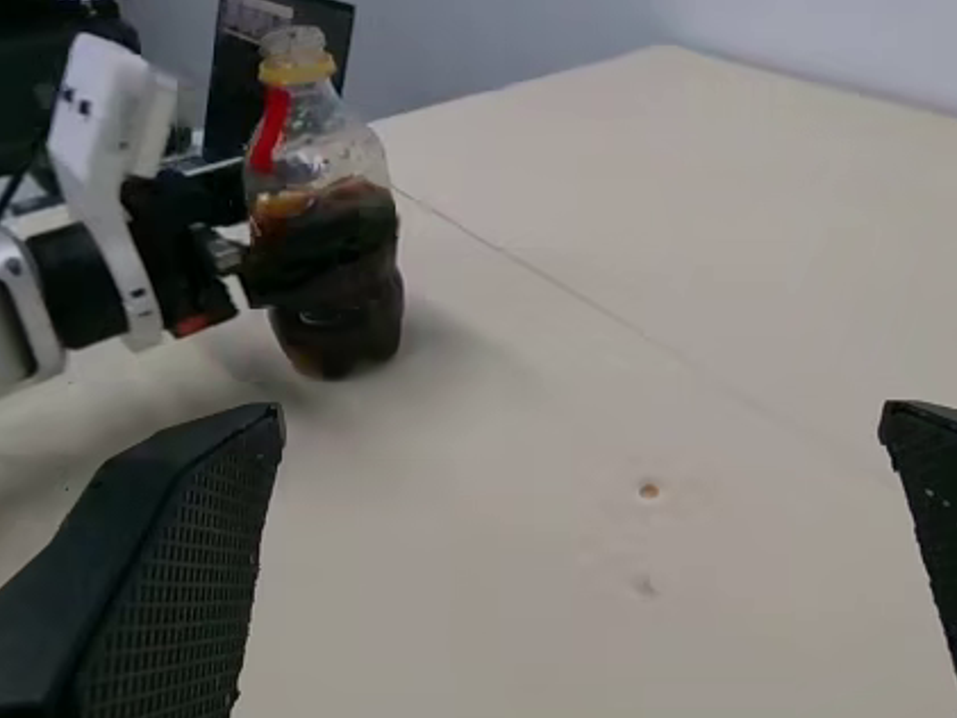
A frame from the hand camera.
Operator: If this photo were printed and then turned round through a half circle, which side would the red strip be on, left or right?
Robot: right
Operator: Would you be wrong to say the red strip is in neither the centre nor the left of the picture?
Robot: yes
